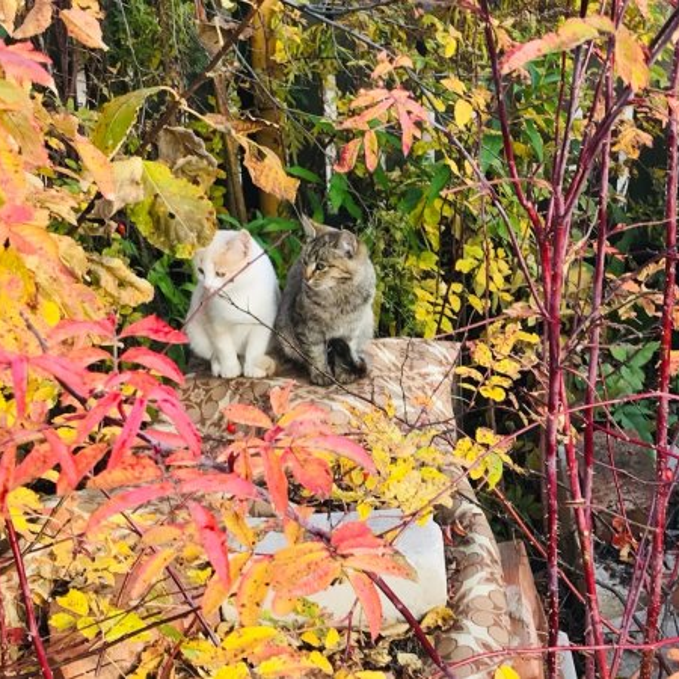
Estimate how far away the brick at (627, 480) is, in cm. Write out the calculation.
Edges: (618, 438), (612, 543)
True span ≈ 37.8 cm
Span in pixels = sqrt((618 - 612)^2 + (543 - 438)^2) = 105 px
Focal length ≈ 1070 px
Depth = focal length * true span / span in pixels = 1070 * 37.8 / 105 = 385.2 cm
